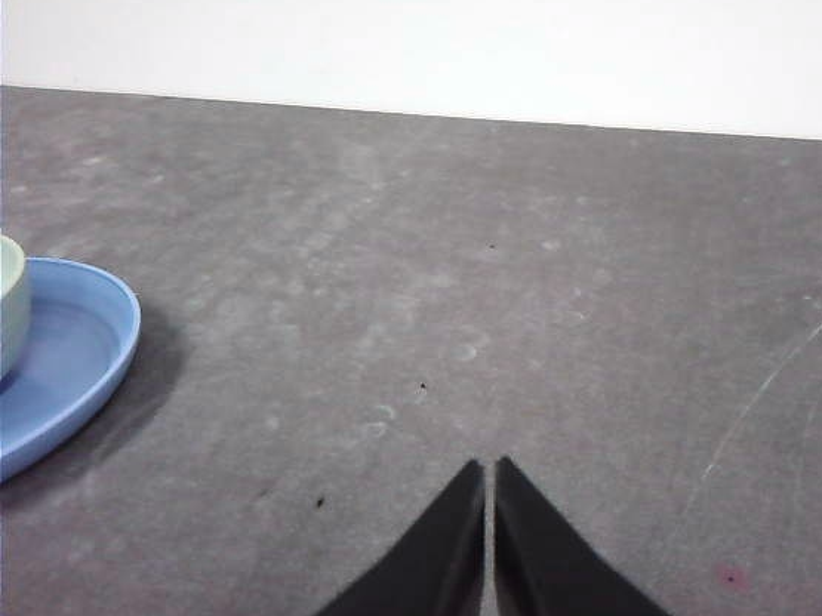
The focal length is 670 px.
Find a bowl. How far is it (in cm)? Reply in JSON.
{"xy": [9, 301], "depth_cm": 28.6}
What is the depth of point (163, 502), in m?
0.269
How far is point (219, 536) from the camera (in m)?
0.255
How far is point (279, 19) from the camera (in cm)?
69.5
